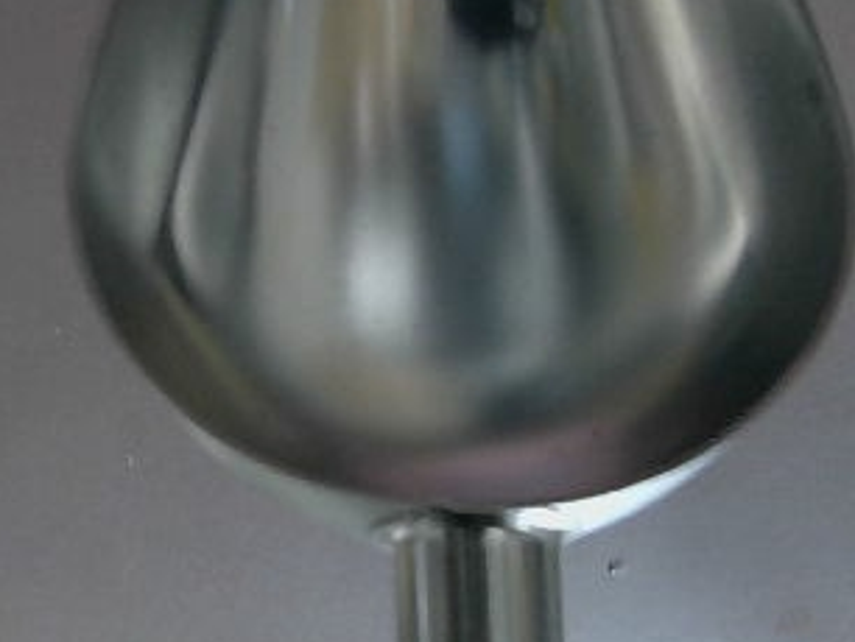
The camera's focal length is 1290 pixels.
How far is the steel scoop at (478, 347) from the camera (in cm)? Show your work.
Actual span ≈ 7.7 cm
Endpoints: (134, 352), (808, 343)
Span in the image = √((808 - 134)² + (352 - 343)²) = 674 px
Distance = focal length × actual span / span in the image = 1290 × 7.7 / 674 = 14.7 cm
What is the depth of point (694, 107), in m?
0.14
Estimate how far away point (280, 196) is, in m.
0.14
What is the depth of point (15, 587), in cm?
49.4
